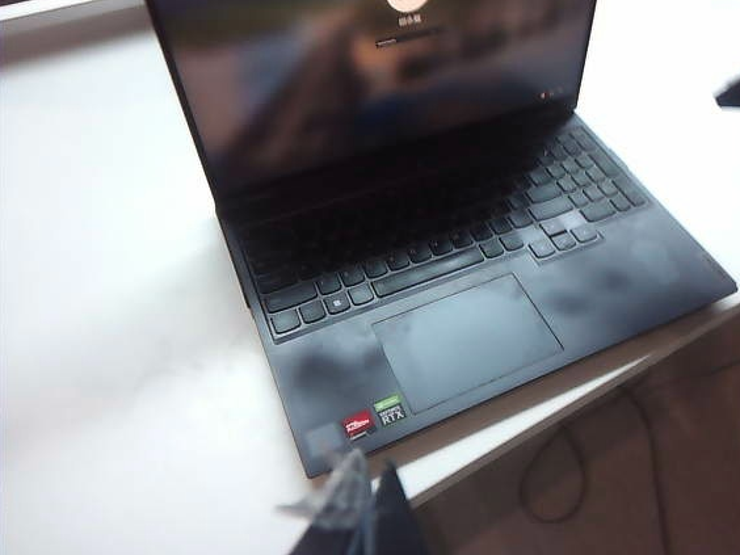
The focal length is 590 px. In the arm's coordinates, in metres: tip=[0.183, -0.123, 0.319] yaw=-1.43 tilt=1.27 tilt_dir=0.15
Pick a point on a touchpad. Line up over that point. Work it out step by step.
Touchpad: at (465, 339)
Spot straight below the gripper: below the picture
Gap right in the picture ≈ 0.035 m
Gap up in the picture ≈ 0.211 m
Picture right, in the arm's axes = (cos(yaw), sin(yaw)) = (cos(-1.43), sin(-1.43)) = (0.140, -0.990)
Picture up, in the arm's axes = (-sin(yaw), cos(yaw)) = (0.990, 0.140)
Move = gap right × picture right + gap up × picture up = 0.035 × (0.140, -0.990) + 0.211 × (0.990, 0.140) = (0.214, -0.005) m
Target = tip + move = (0.183, -0.123) + (0.214, -0.005) = (0.397, -0.128) m
Distance to move = √(0.214² + (-0.005)²) = 0.214 m
Lined up to begin with (within 0.02 m)? 0.214 ≥ 0.02, so no
